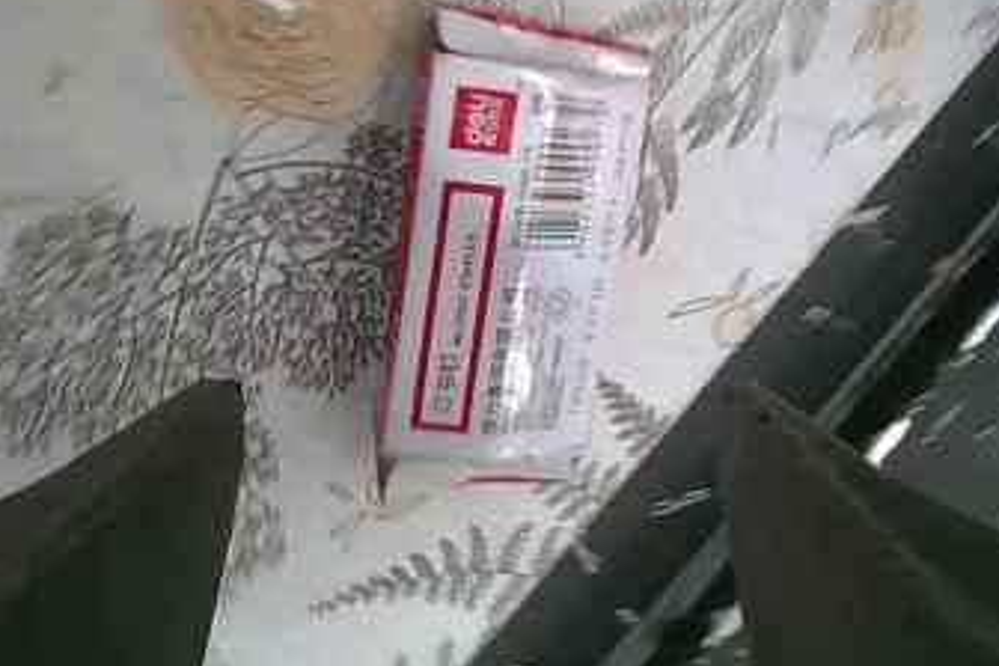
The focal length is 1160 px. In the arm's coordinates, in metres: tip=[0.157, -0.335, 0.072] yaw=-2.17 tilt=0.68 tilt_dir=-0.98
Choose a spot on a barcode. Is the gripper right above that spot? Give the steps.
Barcode: at (572, 141)
Spot straight below the gripper: (404, 313)
Offset right in the picture ≈ 0.027 m
Offset up in the picture ≈ 0.027 m
Picture right, in the arm's axes = (cos(yaw), sin(yaw)) = (cos(-2.17), sin(-2.17)) = (-0.564, -0.826)
Picture up, in the arm's axes = (-sin(yaw), cos(yaw)) = (0.826, -0.564)
Move = offset right × picture right + offset up × picture up = 0.027 × (-0.564, -0.826) + 0.027 × (0.826, -0.564) = (0.007, -0.038) m
Target = tip + move = (0.157, -0.335) + (0.007, -0.038) = (0.164, -0.373) m
Distance to move = √(0.007² + (-0.038)²) = 0.039 m
Lined up (within 0.02 m)? 0.039 ≥ 0.02, so no
